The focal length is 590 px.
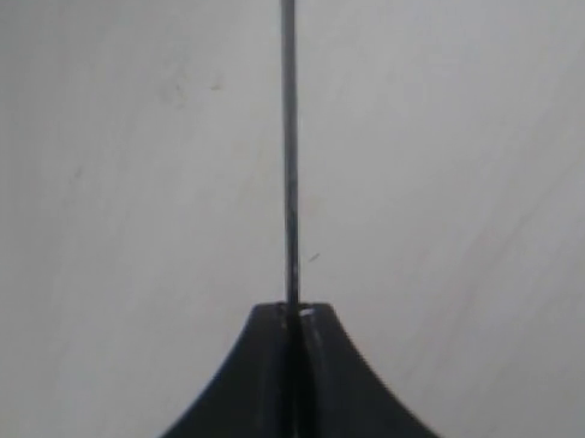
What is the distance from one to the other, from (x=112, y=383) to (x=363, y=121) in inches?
5.07

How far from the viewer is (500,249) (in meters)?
0.20

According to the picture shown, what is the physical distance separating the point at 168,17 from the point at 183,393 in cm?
13.0

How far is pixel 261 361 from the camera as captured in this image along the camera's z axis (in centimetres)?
9.2

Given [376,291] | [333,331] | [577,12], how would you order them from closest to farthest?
[333,331] → [577,12] → [376,291]

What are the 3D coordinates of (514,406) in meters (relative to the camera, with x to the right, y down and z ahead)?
(0.077, 0.065, 0.212)

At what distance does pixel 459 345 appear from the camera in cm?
20.6

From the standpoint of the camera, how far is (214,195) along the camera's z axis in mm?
195

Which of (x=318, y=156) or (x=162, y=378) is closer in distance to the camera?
(x=318, y=156)

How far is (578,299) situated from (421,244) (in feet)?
0.18

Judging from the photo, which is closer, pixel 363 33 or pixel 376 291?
pixel 363 33

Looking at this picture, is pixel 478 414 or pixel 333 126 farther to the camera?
pixel 478 414

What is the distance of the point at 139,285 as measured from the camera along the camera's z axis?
205 millimetres

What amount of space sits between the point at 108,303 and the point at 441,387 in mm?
120

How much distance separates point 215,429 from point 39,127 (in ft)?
0.49

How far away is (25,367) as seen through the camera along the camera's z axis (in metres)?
0.22

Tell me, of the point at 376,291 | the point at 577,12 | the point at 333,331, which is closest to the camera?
the point at 333,331

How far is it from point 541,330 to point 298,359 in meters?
0.13

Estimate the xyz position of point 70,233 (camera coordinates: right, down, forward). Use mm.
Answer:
(-75, 5, 201)

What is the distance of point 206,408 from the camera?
0.263 ft

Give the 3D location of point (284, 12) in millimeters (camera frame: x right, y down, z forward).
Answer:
(-3, -63, 178)

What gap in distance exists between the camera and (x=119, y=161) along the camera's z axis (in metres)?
0.19

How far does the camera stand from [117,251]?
202mm
